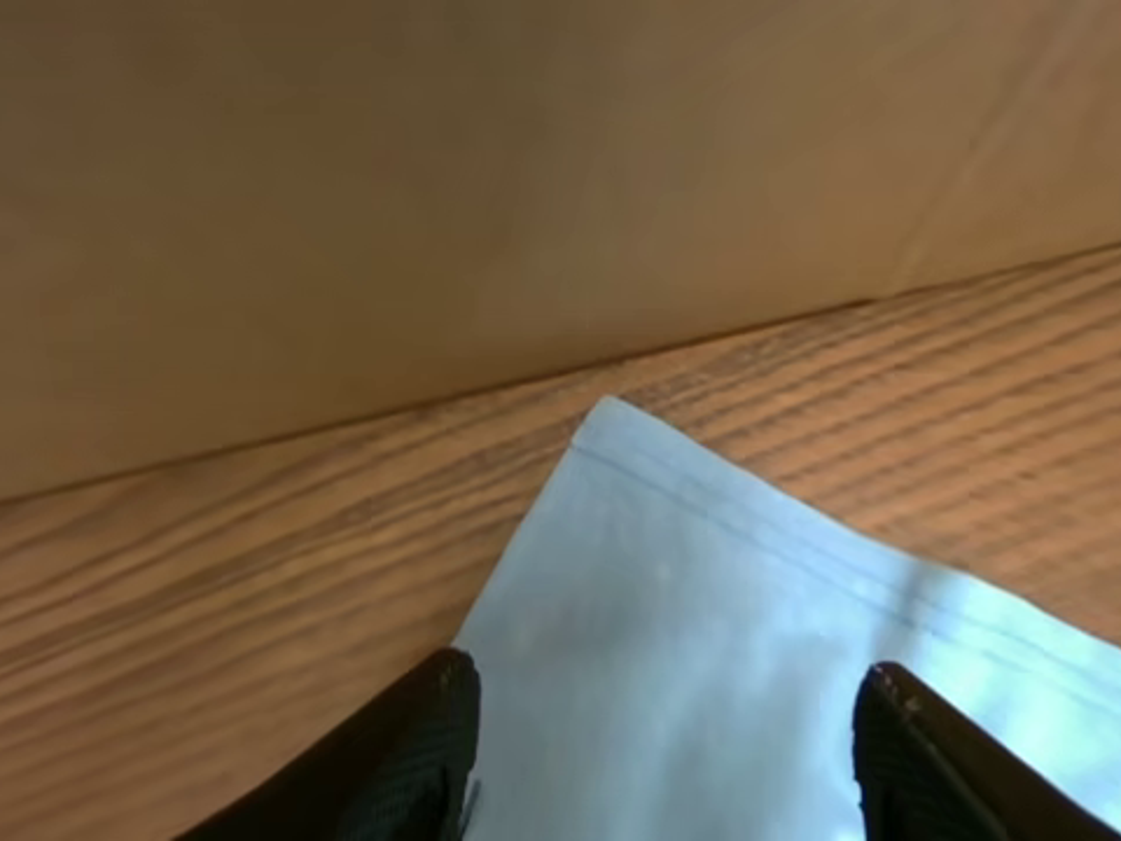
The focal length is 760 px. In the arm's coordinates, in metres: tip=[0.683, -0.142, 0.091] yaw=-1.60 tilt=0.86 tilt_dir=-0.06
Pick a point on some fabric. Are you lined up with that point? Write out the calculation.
Fabric: at (687, 615)
Spot straight below the gripper: (657, 714)
Offset right in the picture: about 0.006 m
Offset up in the picture: about 0.022 m
Picture right, in the arm's axes = (cos(yaw), sin(yaw)) = (cos(-1.60), sin(-1.60)) = (-0.029, -1.000)
Picture up, in the arm's axes = (-sin(yaw), cos(yaw)) = (1.000, -0.029)
Move = offset right * picture right + offset up * picture up = 0.006 * (-0.029, -1.000) + 0.022 * (1.000, -0.029) = (0.022, -0.007) m
New position = tip + move = (0.683, -0.142) + (0.022, -0.007) = (0.705, -0.149) m
Distance to move = sqrt(0.022^2 + (-0.007)^2) = 0.023 m
Lined up (within 0.02 m)? 0.023 >= 0.02, so no
